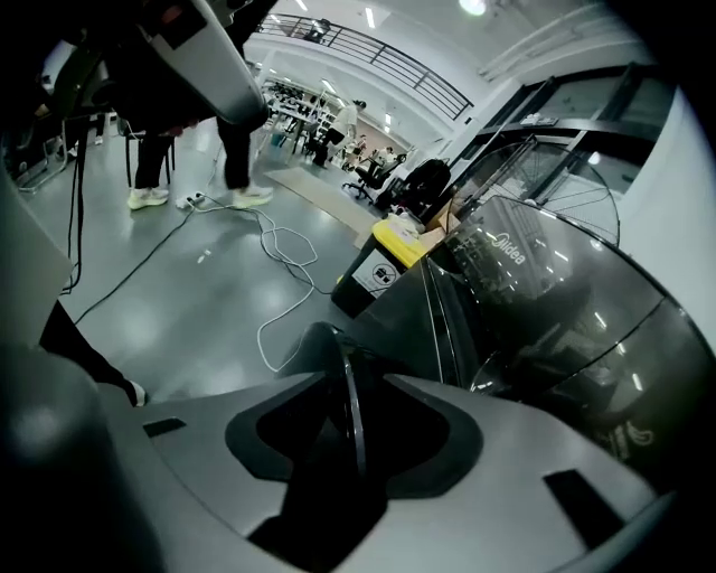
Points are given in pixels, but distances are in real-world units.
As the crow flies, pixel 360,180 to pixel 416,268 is 3.48m.
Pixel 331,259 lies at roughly 1.34m from the camera.
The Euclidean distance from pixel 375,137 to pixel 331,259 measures 4.94m.
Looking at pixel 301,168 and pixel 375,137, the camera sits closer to pixel 301,168.
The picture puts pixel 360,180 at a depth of 2.96m.
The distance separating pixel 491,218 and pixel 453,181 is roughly 3.32m.
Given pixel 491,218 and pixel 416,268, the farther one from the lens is pixel 416,268.
